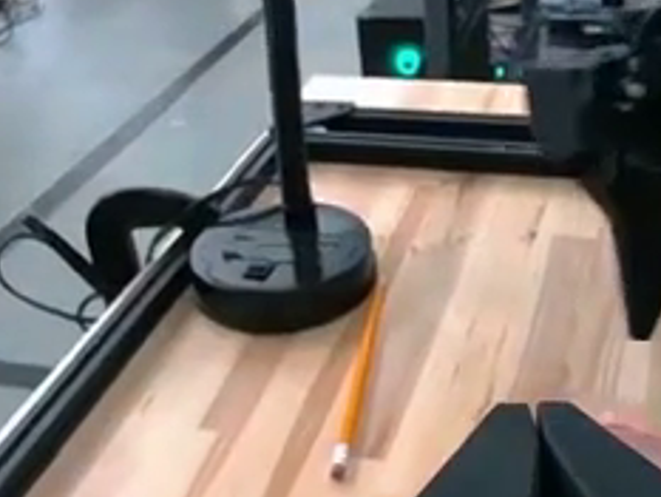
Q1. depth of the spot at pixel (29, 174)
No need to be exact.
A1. 2.92 m.

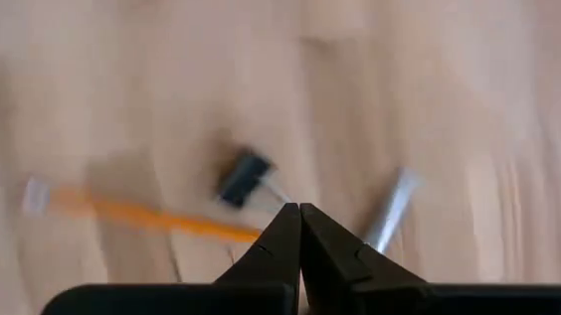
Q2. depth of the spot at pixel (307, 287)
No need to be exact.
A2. 0.09 m.

